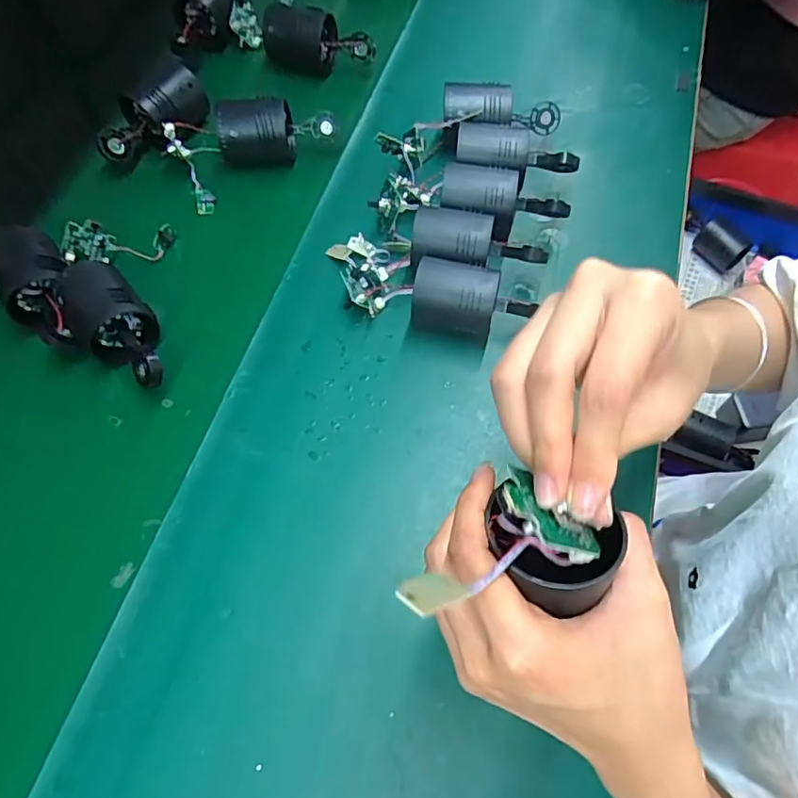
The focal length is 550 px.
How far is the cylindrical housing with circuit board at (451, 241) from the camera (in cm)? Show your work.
Opposite edges: (328, 254), (545, 249)
Real span ≈ 18.7 cm
Span in the image = √((545 - 328)² + (254 - 249)²) = 217 px
Depth = focal length · real span / span in the image = 550 · 18.7 / 217 = 47.4 cm
